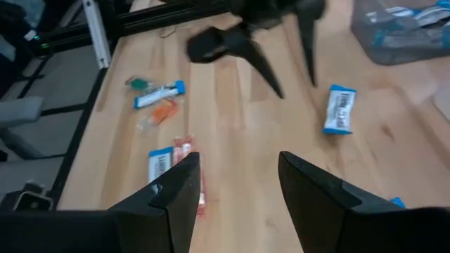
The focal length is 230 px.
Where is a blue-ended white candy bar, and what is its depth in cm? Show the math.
Location: (342, 94)
Edges: (327, 108), (350, 112)
Size in pixels = sqrt((350 - 327)**2 + (112 - 108)**2) = 23 px
Real size ~ 2.9 cm
Distance = focal length * real size / size in pixels = 230 * 2.9 / 23 = 29.0 cm
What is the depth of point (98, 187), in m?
0.32
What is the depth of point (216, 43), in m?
0.23
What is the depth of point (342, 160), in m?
0.27
